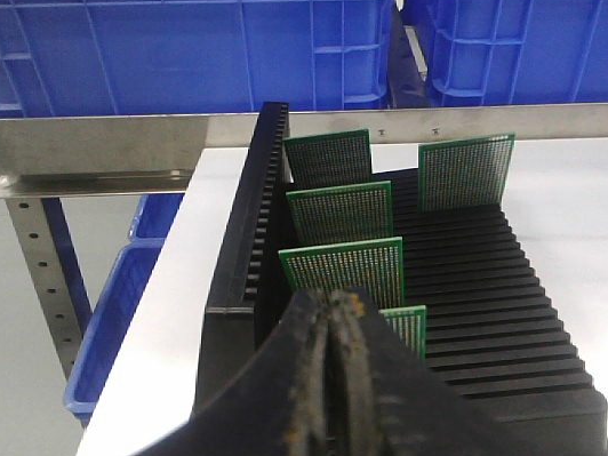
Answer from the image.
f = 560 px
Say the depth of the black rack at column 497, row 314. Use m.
around 0.311 meters
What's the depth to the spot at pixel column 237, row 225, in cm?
around 29.1 centimeters
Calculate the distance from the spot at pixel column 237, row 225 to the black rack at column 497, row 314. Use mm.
around 151 millimeters
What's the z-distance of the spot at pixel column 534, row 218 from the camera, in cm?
around 45.0 centimeters
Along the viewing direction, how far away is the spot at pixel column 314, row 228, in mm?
around 343 millimeters
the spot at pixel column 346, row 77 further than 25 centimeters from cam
yep
